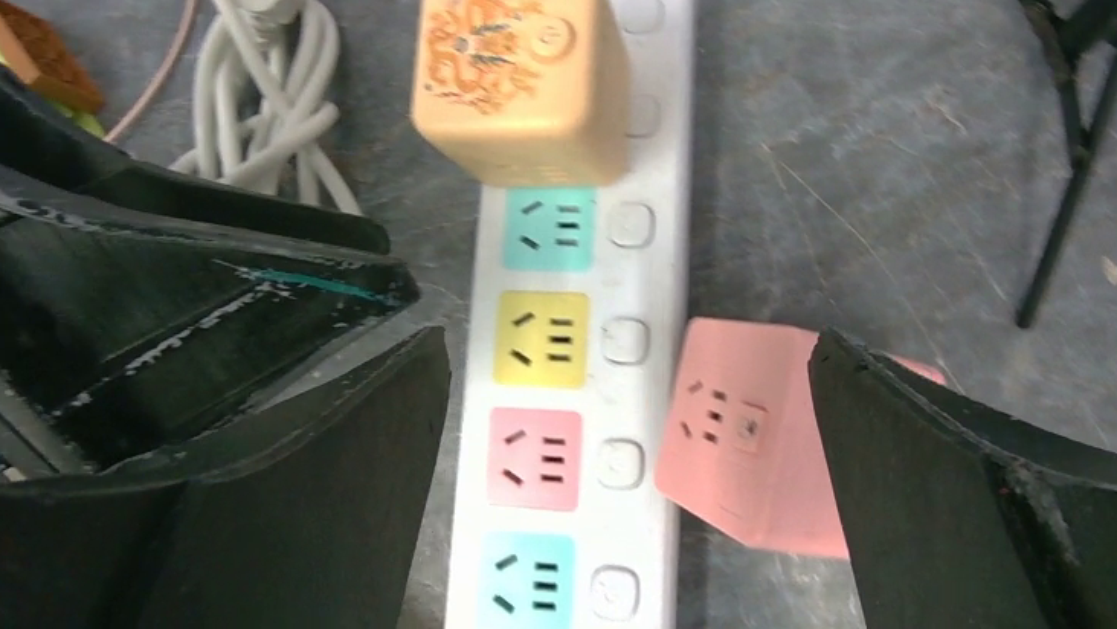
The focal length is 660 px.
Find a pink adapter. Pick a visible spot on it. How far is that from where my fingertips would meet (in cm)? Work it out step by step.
Where the fingertips would meet: pixel (629, 339), depth: about 15.0 cm
Pink adapter: pixel (740, 460), depth: about 19.4 cm
Forward = object depth - fingertip depth = 19.4 - 15.0 = 4.4 cm
Right of the fingertips: about 3.2 cm
Down from the fingertips: about 4.1 cm
Straight-line distance = sqrt(forward^2 + right^2 + down^2) = sqrt(4.4^2 + 3.2^2 + 4.1^2) = 6.8 cm
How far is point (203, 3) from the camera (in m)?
0.323
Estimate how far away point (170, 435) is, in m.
0.156
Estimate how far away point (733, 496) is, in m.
0.194
